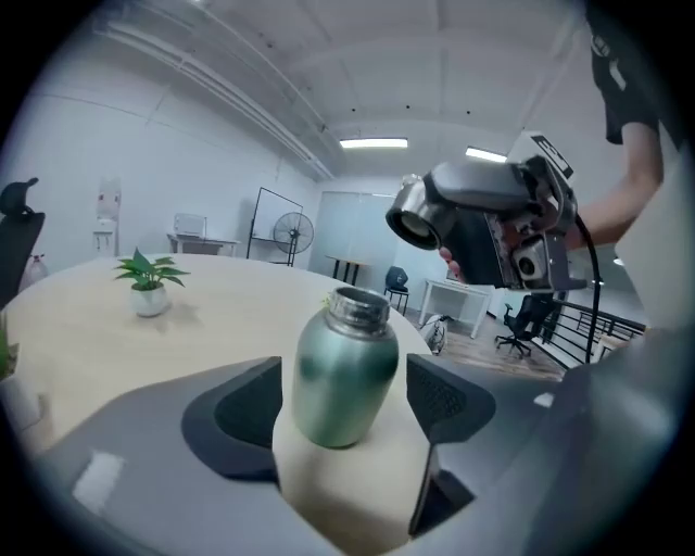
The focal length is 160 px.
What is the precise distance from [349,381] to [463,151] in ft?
14.314

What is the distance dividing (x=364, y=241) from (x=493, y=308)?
3.775 meters

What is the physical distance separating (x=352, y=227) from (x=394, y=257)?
3.982 ft

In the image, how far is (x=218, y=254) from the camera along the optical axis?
218.6 centimetres

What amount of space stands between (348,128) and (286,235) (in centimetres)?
267.9

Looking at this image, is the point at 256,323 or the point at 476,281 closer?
the point at 476,281

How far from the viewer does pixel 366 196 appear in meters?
3.582

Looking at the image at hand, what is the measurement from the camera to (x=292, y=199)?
3441 mm

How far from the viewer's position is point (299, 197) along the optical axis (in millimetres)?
3624

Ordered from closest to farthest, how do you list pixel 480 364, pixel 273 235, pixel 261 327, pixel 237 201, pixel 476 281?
1. pixel 476 281
2. pixel 261 327
3. pixel 480 364
4. pixel 237 201
5. pixel 273 235

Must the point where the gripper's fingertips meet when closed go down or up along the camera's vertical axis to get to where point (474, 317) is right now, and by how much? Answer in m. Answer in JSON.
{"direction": "down", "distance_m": 0.828}

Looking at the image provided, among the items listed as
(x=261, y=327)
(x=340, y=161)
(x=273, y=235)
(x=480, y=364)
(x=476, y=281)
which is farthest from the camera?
(x=340, y=161)

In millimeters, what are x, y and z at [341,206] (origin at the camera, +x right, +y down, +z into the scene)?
(-126, -1706, 3817)

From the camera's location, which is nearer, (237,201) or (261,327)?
(261,327)

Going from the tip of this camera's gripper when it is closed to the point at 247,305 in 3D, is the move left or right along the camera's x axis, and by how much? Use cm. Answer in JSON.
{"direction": "left", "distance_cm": 20.8}

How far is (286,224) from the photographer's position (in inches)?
114.43

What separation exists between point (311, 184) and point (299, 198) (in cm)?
61.0

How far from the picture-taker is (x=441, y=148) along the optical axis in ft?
8.770

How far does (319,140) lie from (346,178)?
1161 mm

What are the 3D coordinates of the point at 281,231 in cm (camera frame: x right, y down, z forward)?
(-122.8, -84.8, 292.3)

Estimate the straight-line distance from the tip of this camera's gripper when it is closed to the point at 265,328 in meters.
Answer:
0.193

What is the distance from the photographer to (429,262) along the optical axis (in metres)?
3.191

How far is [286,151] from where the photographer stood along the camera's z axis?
2842 millimetres

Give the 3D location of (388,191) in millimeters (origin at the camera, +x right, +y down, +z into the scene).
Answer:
(940, -1925, 3403)

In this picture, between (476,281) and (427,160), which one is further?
(427,160)

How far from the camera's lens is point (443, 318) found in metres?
1.570

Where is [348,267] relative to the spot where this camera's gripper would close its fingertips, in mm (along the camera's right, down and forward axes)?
(21, -243, 3397)
